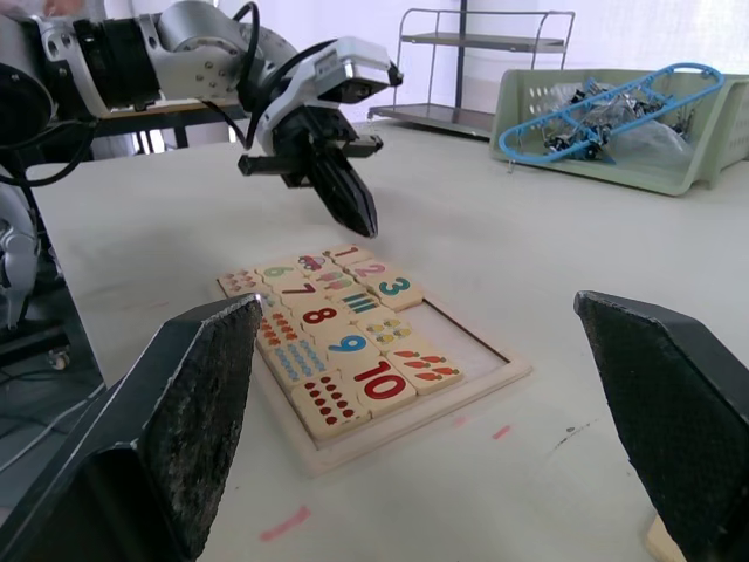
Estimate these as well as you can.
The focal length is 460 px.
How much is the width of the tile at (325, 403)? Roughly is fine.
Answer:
1in
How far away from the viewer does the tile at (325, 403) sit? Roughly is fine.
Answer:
9in
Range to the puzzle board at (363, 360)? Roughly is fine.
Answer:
10in
